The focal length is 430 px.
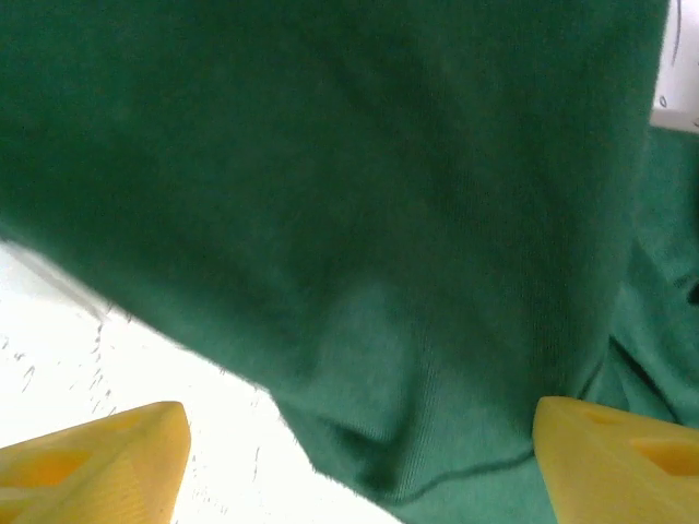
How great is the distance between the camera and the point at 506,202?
0.336 ft

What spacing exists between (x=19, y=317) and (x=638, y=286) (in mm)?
176

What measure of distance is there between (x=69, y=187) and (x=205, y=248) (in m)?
0.031

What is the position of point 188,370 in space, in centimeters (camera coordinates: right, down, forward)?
(-4.6, 3.0, 11.9)

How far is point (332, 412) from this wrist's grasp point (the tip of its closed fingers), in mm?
11

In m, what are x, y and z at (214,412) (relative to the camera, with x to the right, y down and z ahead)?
(-0.041, 0.044, 0.125)

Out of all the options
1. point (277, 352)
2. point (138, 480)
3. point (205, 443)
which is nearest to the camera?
point (138, 480)

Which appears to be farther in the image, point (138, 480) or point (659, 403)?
point (659, 403)

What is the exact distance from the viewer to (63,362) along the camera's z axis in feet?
0.363

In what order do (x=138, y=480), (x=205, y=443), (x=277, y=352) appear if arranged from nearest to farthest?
(x=138, y=480) → (x=277, y=352) → (x=205, y=443)

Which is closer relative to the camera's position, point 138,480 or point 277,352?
point 138,480

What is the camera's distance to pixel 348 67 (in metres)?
0.098

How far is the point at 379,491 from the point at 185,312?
0.213ft

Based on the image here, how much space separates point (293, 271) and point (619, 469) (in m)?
0.070

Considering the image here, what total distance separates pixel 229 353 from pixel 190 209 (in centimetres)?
3.3

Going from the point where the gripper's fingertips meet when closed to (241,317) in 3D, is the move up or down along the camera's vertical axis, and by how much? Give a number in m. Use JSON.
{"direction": "up", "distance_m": 0.022}

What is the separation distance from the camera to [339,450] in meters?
0.110

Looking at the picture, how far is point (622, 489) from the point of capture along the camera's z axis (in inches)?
2.55

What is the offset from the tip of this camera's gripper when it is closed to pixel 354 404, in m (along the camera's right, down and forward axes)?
(-0.002, -0.001, 0.006)

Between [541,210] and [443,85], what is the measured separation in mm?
37

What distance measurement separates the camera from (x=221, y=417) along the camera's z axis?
0.413ft

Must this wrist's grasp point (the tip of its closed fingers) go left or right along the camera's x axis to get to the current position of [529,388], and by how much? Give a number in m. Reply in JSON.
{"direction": "right", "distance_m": 0.039}

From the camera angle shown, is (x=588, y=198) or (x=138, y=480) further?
(x=588, y=198)

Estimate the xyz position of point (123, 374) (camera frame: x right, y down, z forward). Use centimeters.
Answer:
(-6.3, 3.1, 11.5)

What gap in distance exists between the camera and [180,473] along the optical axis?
9.2cm

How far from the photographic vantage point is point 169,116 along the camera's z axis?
92 millimetres

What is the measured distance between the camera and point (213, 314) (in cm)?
9.3
